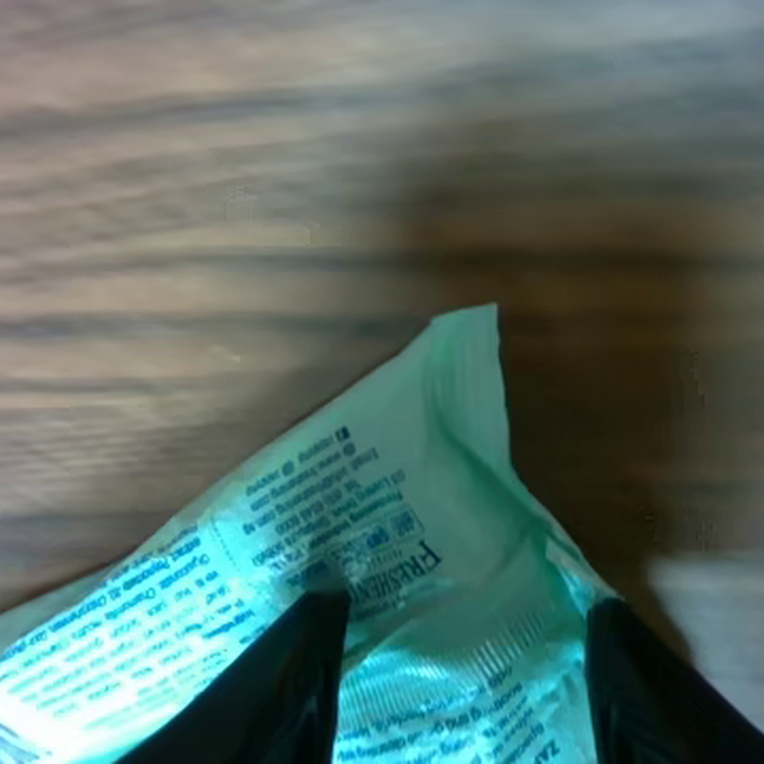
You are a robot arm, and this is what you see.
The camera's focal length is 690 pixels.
The Euclidean distance from the gripper fingertips to the packet is 2 centimeters.
